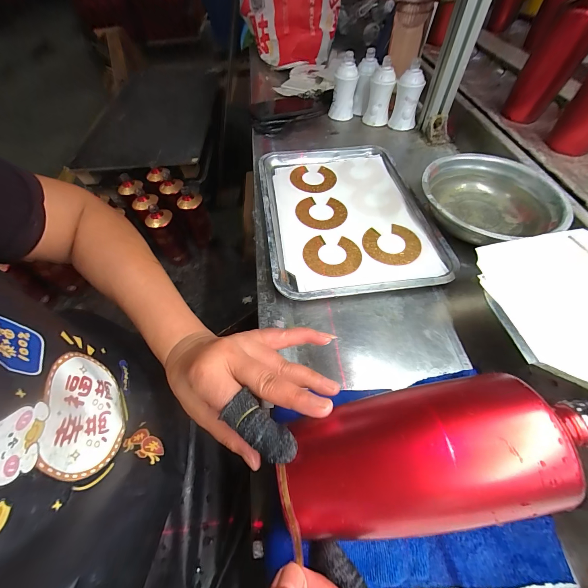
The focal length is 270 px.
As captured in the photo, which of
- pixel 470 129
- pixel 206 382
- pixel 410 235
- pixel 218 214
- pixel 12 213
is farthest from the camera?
pixel 218 214

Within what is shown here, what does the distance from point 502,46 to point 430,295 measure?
44.30 inches

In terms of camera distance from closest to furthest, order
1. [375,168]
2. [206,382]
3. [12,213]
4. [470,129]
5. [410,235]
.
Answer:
[206,382]
[12,213]
[410,235]
[375,168]
[470,129]

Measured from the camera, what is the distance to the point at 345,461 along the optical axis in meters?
0.180

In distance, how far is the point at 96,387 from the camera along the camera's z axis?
215mm

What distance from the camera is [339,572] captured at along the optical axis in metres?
0.170

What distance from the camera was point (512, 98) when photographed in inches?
22.88

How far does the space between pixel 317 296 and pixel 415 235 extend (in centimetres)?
19.7

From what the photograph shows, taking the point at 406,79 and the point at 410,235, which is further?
the point at 406,79

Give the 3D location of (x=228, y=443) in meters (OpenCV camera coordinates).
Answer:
(-0.049, 0.111, 0.204)

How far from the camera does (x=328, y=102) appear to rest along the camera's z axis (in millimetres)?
701

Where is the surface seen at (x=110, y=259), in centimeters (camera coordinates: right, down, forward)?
(-19.2, -3.6, 28.8)

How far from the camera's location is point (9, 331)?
16.9 centimetres

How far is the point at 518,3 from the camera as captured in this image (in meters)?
0.917

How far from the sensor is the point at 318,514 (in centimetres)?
17.1

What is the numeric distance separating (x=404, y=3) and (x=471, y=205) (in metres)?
0.469

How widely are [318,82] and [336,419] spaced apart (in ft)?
2.977

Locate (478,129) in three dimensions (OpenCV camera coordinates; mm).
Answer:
(388, -345, 578)

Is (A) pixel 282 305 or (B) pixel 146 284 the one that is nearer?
(B) pixel 146 284

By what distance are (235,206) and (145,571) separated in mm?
1557

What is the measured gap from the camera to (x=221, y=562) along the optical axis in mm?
257

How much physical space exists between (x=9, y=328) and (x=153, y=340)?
109 mm

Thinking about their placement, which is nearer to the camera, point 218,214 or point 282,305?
point 282,305
